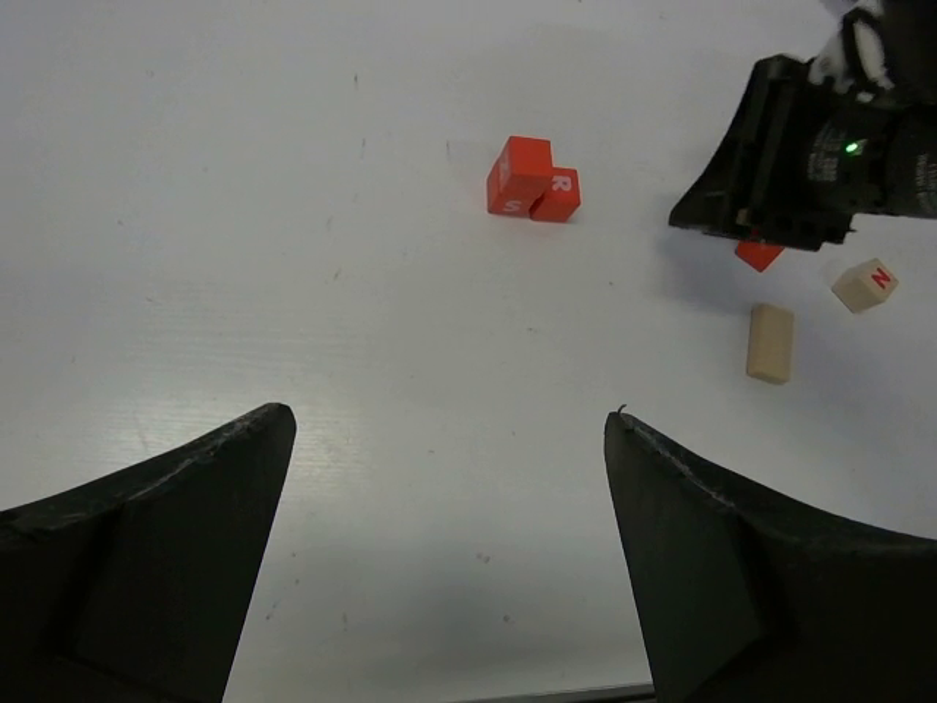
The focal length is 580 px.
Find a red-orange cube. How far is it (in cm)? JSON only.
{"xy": [763, 259], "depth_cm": 47.5}
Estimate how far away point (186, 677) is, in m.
0.098
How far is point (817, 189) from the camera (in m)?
0.307
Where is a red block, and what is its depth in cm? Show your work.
Location: (561, 201)
Endpoints: (547, 221), (576, 170)
Apparent size = √((576 − 547)² + (221 − 170)²) = 59 px
True size ≈ 4.2 cm
Depth = focal length × true size ÷ apparent size = 580 × 4.2 ÷ 59 = 41.3 cm
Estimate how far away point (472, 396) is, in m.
0.395
